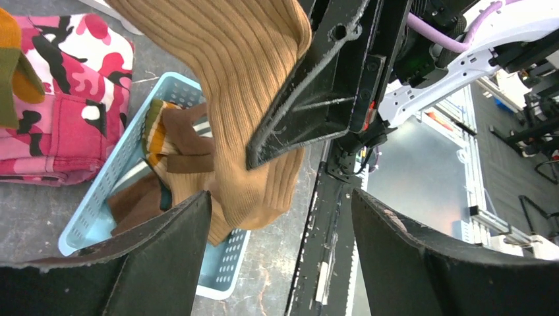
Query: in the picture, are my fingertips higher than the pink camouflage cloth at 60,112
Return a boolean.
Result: False
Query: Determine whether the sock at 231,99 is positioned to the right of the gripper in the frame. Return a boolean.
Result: False
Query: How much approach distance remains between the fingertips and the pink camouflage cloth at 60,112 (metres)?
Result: 0.221 metres
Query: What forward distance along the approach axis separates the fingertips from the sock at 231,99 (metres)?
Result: 0.037 metres
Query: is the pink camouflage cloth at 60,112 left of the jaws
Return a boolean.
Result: True
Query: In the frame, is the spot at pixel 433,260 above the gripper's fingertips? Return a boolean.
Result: False
